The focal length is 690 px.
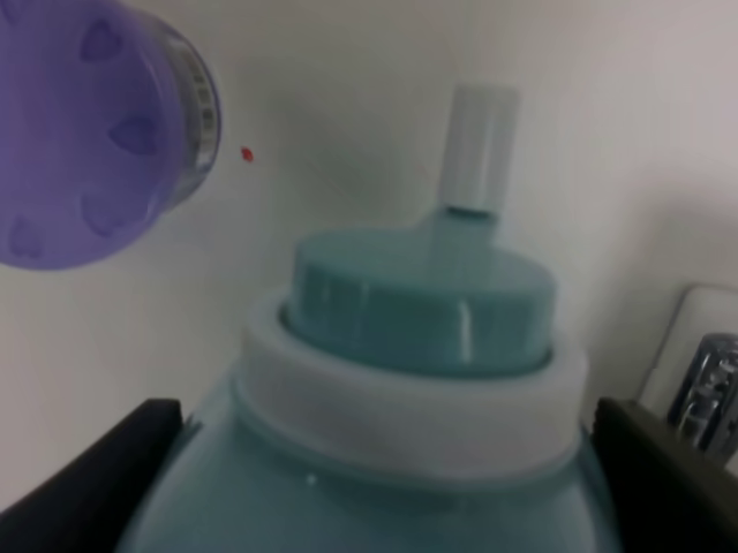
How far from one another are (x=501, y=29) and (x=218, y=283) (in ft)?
0.429

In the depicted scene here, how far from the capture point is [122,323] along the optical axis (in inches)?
10.39

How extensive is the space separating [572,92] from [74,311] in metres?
0.195

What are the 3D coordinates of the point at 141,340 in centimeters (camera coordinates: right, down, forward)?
(-8.6, 2.3, 26.5)

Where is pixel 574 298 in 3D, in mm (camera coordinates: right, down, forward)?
(72, 6, 242)

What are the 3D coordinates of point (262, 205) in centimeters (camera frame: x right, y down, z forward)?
(-3.7, -2.7, 24.5)

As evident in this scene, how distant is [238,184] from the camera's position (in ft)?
0.799

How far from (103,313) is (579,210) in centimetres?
17.7

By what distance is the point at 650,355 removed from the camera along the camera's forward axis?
0.244 meters

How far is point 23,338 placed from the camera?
10.66 inches

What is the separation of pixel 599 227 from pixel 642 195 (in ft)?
0.055

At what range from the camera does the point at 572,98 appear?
0.224 meters

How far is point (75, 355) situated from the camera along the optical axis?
27.1cm

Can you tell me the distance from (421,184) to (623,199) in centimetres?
6.6

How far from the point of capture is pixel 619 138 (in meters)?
0.225

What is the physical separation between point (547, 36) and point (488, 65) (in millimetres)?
19

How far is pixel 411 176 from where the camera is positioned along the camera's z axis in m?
0.236

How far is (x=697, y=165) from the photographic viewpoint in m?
0.224
